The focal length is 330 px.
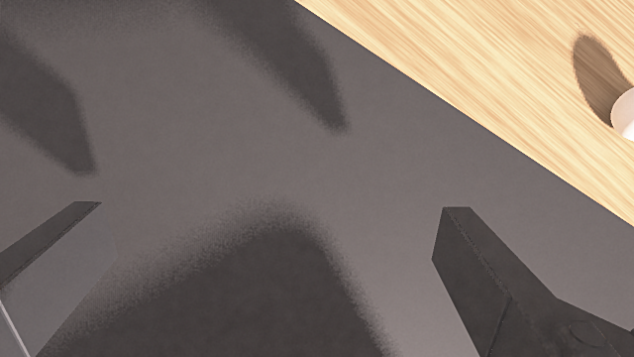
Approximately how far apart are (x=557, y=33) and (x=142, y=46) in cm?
18.7

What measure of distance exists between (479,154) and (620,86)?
0.087 metres

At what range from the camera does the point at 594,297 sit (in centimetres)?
14.7

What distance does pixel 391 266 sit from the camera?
134mm

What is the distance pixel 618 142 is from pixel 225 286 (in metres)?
0.192

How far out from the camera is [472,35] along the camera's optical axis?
0.494ft

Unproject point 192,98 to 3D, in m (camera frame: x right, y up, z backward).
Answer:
(-0.048, 0.031, -0.127)

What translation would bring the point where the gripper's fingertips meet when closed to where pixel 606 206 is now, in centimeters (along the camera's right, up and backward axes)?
(14.8, 0.3, -5.7)

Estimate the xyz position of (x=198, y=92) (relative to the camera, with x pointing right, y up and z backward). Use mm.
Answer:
(-46, 33, -128)

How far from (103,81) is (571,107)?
0.203 metres

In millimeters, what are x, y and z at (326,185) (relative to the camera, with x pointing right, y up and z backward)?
(4, -3, -132)

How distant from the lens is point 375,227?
0.440ft

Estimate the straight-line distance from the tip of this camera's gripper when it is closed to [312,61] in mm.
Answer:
76

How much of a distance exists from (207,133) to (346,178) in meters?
0.057

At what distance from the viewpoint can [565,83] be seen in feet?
0.513

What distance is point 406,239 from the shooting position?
136 millimetres

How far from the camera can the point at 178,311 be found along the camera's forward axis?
119mm

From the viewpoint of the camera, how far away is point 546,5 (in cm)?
15.9

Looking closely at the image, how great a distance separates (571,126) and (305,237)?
0.445 feet

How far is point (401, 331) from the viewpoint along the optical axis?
13.2cm
